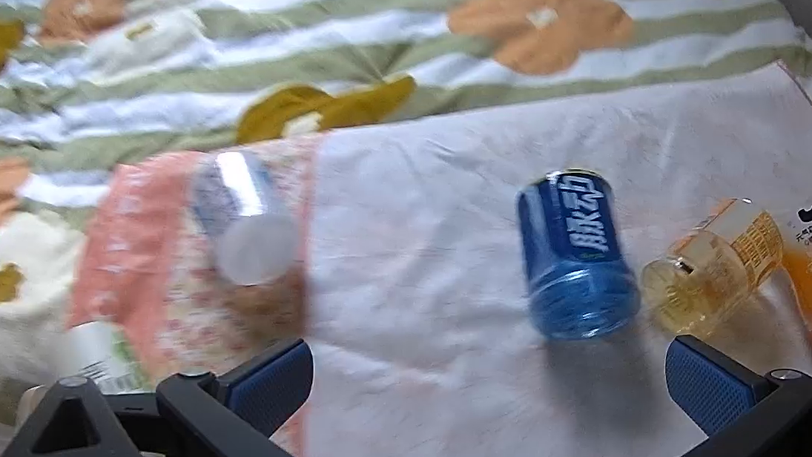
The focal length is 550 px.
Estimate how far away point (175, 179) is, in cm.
40.3
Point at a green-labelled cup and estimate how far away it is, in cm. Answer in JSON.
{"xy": [106, 353], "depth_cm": 26.2}
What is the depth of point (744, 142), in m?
0.435
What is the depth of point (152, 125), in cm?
71.0
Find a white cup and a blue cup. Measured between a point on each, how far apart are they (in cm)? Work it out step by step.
White cup: at (245, 212), depth: about 31.9 cm
Blue cup: at (577, 245), depth: about 30.3 cm
Gap across the image: about 20.0 cm
Depth gap = 31.9 - 30.3 = 1.6 cm
Straight-line distance = sqrt(gap across the image^2 + depth gap^2) = sqrt(20.0^2 + 1.6^2) = 20.1 cm
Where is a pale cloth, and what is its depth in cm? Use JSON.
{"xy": [426, 295], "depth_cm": 35.2}
